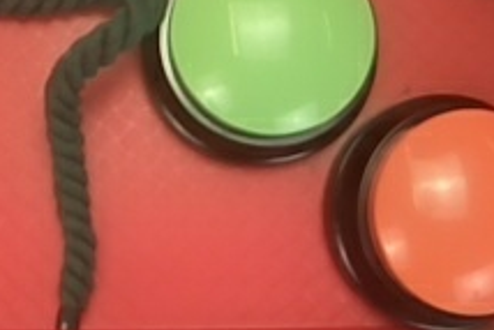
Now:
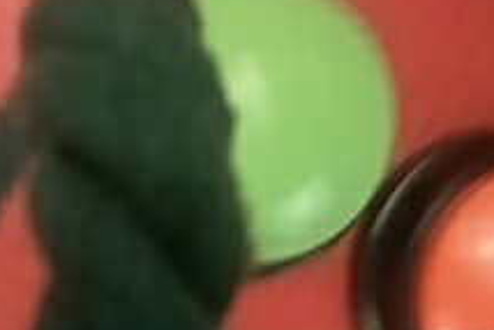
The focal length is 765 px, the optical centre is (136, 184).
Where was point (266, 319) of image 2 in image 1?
[254, 206]
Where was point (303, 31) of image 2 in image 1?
out of view
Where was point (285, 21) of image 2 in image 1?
out of view
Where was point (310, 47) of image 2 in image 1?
out of view
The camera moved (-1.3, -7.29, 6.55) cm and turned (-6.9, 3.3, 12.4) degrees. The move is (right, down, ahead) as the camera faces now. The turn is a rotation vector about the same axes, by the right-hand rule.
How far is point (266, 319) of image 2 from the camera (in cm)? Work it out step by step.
Match in image 1: (254, 206)
Lens distortion: small
With the camera's turn undone = (254, 206) rotated by (6.9, -3.3, -12.4) degrees = (202, 93)
Parallax in y = 93 − 319 = -226 px
Pixels from centre = 93 − 184 = -91 px
Depth = (focal length × move down − pixels from centre × move ahead) ÷ parallax = (765 × (-7.29) − (-91) × 6.55) ÷ (-226) = (-5576.85 − (-596.05)) ÷ (-226) = -4980.8 ÷ (-226) = 22.0 cm
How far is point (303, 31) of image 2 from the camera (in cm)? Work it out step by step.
Match in image 1: out of view, so can't triangulate
Estimated depth ≈ 18.2 cm
